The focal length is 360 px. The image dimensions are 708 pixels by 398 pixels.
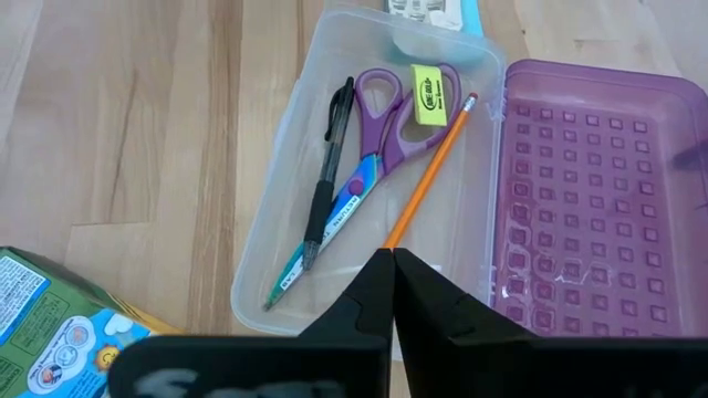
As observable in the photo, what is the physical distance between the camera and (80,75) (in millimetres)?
239

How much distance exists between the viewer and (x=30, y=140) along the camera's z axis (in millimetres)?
220

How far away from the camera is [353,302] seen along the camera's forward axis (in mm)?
70

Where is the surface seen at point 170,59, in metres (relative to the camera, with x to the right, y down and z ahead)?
(-0.132, -0.101, 0.253)

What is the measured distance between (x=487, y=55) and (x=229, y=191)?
208mm

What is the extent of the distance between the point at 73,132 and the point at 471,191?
0.261 metres

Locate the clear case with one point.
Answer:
(345,249)

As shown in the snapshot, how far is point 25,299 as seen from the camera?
0.164 metres

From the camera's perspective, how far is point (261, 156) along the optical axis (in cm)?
23.6

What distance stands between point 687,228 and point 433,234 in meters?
0.175

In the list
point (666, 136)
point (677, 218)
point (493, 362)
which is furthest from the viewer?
point (666, 136)

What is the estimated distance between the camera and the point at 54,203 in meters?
0.209

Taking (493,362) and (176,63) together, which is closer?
(493,362)

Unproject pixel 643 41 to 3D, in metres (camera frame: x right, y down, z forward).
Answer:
(0.258, -0.143, 0.318)

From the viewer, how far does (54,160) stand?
0.218 m

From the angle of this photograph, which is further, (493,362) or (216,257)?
(216,257)

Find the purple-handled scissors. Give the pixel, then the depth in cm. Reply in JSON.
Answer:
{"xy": [382, 127], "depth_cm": 24.2}

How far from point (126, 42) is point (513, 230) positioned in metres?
0.299

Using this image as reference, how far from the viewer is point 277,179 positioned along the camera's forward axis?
0.759ft
